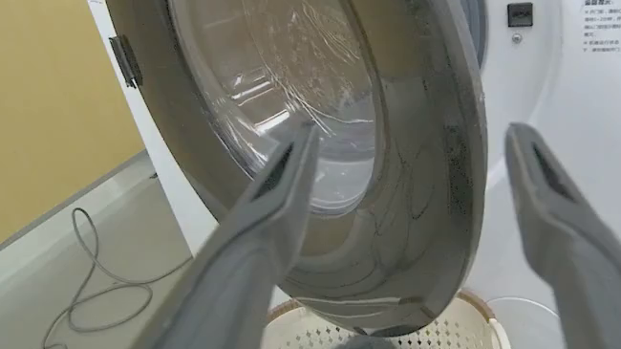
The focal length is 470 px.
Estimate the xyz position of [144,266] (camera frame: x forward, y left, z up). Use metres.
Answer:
(1.042, 0.324, -0.179)

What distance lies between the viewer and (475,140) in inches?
8.40

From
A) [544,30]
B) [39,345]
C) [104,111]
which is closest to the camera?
[544,30]

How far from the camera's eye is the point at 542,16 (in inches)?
14.29

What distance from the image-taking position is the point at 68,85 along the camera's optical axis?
1.16m

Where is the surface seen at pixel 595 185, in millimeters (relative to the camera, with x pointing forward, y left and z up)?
(408, -269, -13)

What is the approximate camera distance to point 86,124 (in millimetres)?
1204

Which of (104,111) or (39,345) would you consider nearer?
(39,345)

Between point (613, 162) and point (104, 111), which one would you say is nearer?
point (613, 162)

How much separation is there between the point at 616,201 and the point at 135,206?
112.1 centimetres

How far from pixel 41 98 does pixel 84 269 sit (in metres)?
0.38

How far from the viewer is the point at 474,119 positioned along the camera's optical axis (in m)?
0.21

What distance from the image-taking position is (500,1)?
1.235 feet

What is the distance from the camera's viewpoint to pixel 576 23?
0.34 m

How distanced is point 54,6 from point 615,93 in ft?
3.77

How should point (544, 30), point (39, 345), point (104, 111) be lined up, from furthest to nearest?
point (104, 111)
point (39, 345)
point (544, 30)

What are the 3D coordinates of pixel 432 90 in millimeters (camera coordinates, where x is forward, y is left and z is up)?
(213, -57, 39)

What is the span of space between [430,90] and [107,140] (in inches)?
46.21

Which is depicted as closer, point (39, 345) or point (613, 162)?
point (613, 162)

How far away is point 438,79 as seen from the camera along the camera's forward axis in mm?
207

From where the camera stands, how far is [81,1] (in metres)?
1.14

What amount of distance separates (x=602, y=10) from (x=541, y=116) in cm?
11.1

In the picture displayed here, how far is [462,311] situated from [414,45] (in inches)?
16.96
